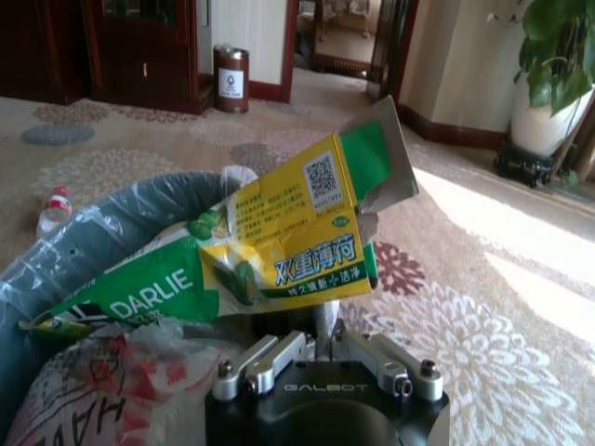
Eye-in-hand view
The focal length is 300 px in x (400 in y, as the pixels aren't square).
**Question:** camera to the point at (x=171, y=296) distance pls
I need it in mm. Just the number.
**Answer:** 166

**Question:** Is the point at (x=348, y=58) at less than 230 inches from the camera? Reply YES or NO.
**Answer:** YES

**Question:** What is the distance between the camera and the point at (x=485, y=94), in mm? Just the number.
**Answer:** 2046

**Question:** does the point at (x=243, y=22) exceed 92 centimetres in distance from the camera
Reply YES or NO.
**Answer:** YES

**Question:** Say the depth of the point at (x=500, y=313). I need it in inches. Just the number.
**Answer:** 32.5

